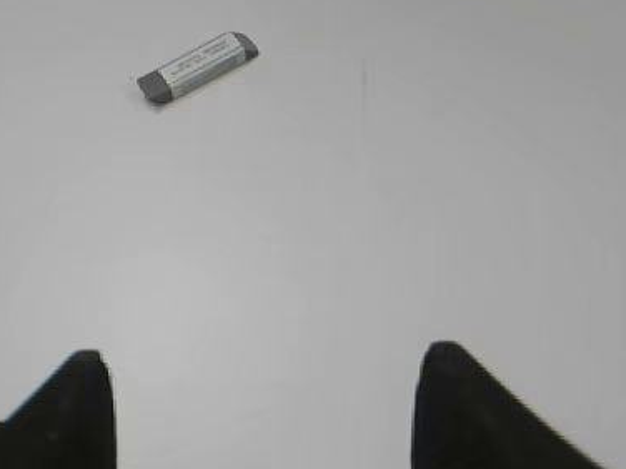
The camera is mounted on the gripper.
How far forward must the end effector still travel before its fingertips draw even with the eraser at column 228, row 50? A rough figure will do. approximately 0.32 m
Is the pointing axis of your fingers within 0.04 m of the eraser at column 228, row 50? yep
